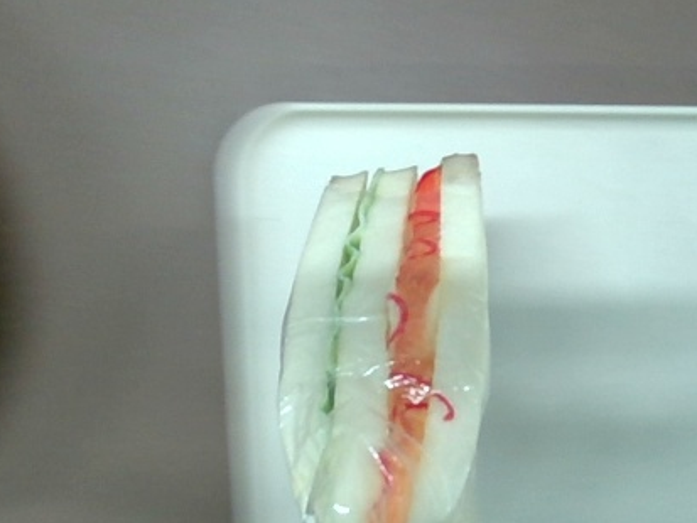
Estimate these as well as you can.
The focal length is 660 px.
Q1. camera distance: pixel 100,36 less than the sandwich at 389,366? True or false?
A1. False

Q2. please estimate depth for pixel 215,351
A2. About 33.8 cm

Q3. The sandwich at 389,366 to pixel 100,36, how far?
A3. About 26.1 cm

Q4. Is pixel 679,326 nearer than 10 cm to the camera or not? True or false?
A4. False

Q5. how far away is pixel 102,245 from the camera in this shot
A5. About 33.9 cm

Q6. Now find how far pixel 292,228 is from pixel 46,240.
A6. About 12.3 cm

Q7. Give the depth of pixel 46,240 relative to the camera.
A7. About 34.2 cm

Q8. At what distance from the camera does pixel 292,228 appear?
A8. About 32.3 cm

